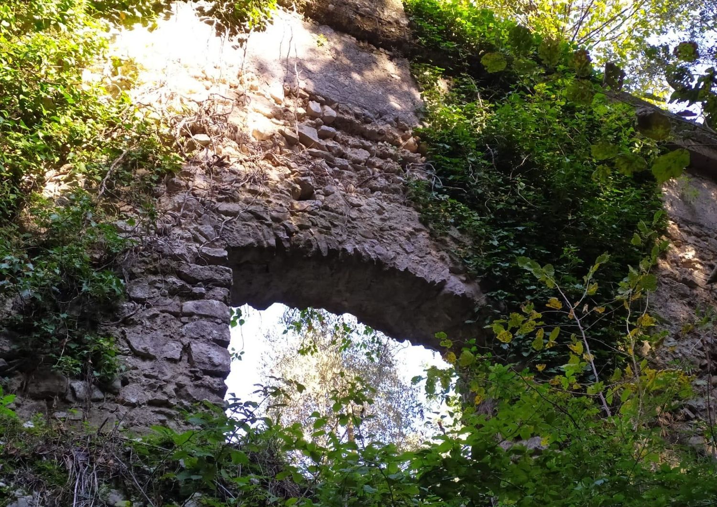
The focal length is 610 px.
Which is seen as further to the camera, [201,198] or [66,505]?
[201,198]

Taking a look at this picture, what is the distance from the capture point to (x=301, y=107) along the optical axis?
484cm

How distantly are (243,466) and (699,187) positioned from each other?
578 centimetres

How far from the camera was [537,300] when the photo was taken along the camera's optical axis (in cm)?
464

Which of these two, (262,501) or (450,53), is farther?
(450,53)

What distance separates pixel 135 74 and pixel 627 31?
9.84m

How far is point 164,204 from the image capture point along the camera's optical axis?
3.87 meters

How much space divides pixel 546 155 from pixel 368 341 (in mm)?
2442

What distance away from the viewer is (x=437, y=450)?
2072 millimetres

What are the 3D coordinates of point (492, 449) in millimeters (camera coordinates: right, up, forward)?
(459, -671, 2072)

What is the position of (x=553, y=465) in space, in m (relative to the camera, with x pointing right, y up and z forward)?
(0.73, -0.79, 2.26)

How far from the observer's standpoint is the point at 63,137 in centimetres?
366

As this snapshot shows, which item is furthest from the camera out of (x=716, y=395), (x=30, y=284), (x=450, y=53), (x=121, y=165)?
(x=450, y=53)

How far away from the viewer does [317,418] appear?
2.23m

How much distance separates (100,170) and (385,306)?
7.24ft

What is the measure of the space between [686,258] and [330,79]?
371 centimetres

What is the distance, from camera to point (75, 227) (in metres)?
3.33

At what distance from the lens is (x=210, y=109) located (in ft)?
14.2

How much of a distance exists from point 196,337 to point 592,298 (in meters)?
3.13

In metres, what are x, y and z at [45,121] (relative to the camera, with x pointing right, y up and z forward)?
(-1.87, 0.79, 3.61)

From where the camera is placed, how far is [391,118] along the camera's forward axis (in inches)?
208

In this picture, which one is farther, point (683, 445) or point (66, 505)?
point (683, 445)

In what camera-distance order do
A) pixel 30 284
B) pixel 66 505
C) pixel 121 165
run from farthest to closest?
1. pixel 121 165
2. pixel 30 284
3. pixel 66 505
